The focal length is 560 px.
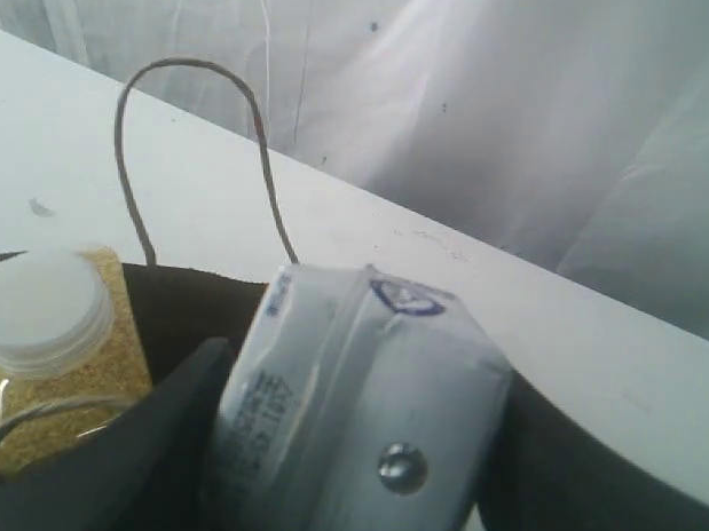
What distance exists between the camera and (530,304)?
60.7 cm

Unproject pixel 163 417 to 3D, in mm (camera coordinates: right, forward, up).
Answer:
(-28, 85, -22)

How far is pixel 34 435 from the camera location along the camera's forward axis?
18.3 cm

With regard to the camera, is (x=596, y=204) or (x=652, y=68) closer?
(x=652, y=68)

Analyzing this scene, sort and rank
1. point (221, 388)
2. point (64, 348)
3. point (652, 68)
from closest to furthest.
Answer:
point (221, 388)
point (64, 348)
point (652, 68)

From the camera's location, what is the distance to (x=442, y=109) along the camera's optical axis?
641mm

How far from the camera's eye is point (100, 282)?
189mm

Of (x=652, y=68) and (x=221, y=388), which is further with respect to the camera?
(x=652, y=68)

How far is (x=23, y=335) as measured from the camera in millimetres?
172

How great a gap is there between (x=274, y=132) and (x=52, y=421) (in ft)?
2.260

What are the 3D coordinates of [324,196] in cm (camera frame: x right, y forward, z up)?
(-3.5, 66.2, 8.2)

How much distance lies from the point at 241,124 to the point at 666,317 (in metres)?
0.647

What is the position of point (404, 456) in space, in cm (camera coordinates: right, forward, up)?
(0.7, 8.3, -2.7)

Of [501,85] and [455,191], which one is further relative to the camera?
[455,191]

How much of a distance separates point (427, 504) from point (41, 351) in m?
0.140

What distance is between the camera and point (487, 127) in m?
0.634

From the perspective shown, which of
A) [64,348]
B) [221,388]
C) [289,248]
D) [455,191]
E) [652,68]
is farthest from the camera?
[455,191]

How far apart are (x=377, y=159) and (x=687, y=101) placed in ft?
1.165

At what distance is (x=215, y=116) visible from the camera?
0.871 metres

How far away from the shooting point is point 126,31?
83.8cm

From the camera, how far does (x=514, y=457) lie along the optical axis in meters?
0.088

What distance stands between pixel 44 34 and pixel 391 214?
2.309ft

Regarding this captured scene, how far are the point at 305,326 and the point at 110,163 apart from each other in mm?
643
